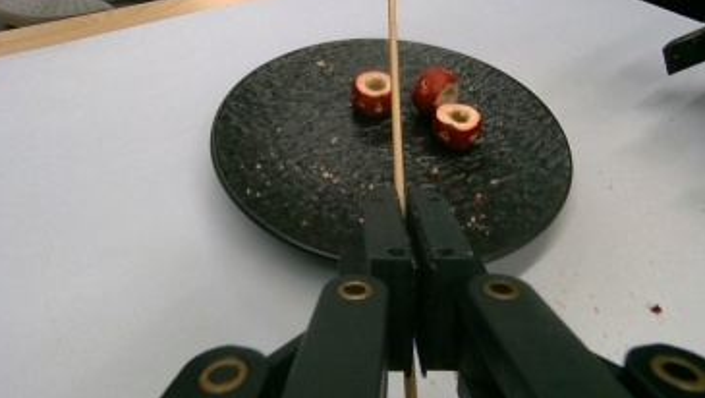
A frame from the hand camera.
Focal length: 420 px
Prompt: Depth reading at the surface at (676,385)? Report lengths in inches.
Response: 2.1

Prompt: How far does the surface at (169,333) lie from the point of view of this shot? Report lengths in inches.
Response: 7.1

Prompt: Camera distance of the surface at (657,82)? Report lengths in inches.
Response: 13.4

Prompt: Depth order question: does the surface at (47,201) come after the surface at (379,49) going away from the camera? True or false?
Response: False

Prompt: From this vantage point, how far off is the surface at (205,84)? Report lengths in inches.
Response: 12.1

